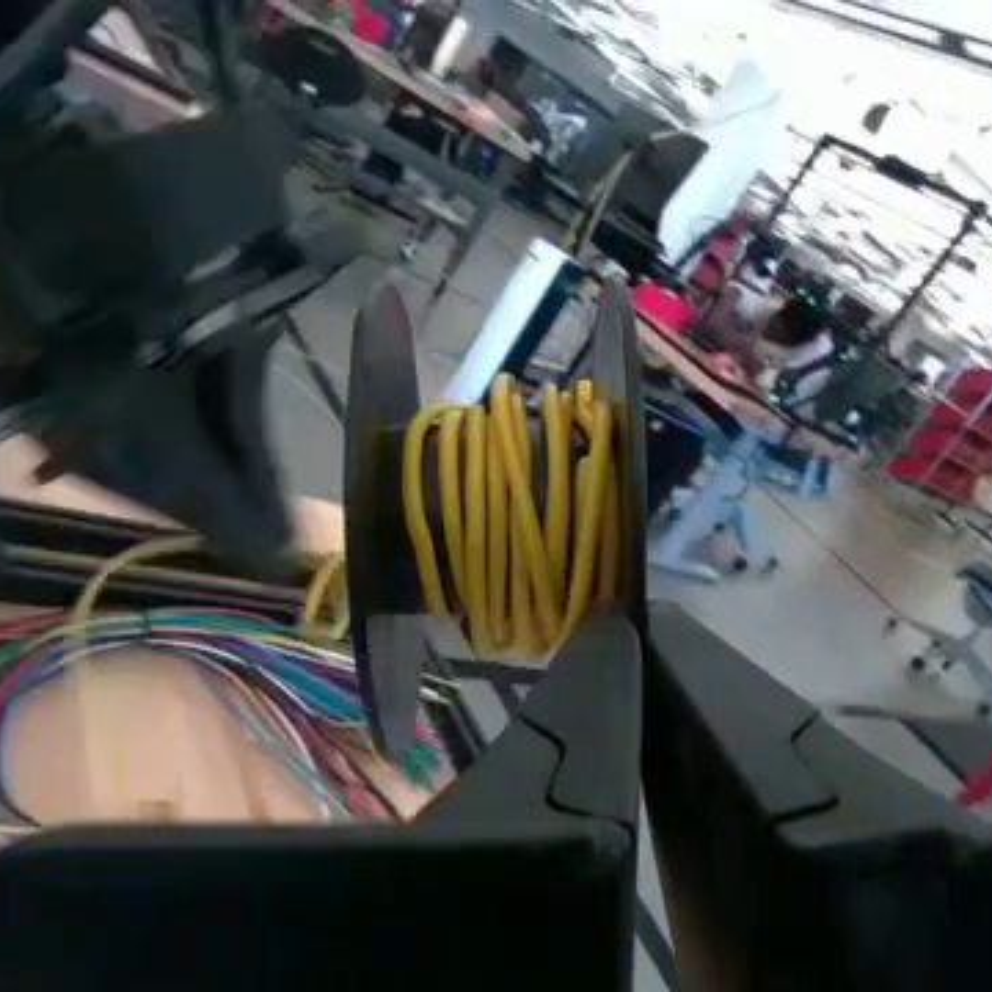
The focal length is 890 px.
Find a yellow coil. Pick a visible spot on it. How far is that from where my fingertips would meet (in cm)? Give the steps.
Where the fingertips would meet: pixel (631, 642), depth ≈ 10.9 cm
Yellow coil: pixel (533, 555), depth ≈ 12.0 cm
Ahead = object depth - fingertip depth = 12.0 - 10.9 = 1.1 cm
Right of the fingertips ≈ -1.2 cm
Down from the fingertips ≈ -1.0 cm
Distance = √(ahead² + right² + down²) = √(1.1² + (-1.2)² + (-1.0)²) = 1.9 cm
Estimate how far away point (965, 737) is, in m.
3.680
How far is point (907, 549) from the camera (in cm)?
478.0
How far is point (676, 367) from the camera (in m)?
3.198
